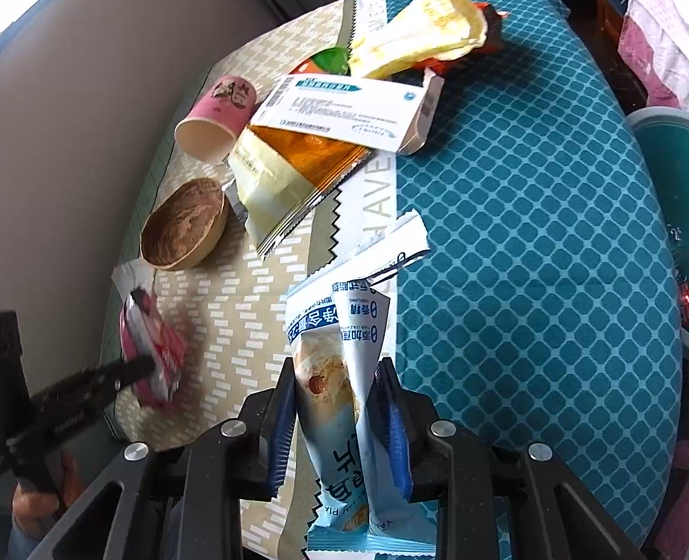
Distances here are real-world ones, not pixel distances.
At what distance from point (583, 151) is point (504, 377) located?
0.147 meters

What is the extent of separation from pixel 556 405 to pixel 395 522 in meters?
0.097

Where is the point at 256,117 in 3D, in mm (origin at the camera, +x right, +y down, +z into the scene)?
(-71, -133, 235)

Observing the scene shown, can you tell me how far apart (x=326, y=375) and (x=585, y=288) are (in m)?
0.138

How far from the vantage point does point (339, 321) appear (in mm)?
99

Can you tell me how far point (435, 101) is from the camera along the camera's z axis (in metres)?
0.191

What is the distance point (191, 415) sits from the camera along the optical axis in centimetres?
23.7

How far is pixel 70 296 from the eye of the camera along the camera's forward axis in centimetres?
38.7

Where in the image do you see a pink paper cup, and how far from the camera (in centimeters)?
(217, 118), 26.7 centimeters

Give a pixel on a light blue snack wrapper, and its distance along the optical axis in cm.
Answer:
(338,348), 10.4 cm

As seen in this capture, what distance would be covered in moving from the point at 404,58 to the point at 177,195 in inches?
9.92

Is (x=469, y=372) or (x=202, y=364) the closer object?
(x=469, y=372)

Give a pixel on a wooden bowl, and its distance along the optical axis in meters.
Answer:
[185,224], 0.304 meters

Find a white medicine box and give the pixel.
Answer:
(344, 113)

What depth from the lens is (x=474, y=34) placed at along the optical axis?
146 mm

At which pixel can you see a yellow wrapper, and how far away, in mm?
[423, 30], 163 mm

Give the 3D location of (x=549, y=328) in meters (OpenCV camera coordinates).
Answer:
(0.104, 0.024, 0.140)

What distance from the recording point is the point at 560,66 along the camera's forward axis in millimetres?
168

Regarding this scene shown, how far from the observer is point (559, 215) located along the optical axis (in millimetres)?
152

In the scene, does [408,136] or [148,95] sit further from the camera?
[148,95]

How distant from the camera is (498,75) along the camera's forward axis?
195 mm

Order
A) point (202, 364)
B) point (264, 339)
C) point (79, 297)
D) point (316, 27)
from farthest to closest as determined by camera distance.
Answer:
point (79, 297)
point (316, 27)
point (202, 364)
point (264, 339)
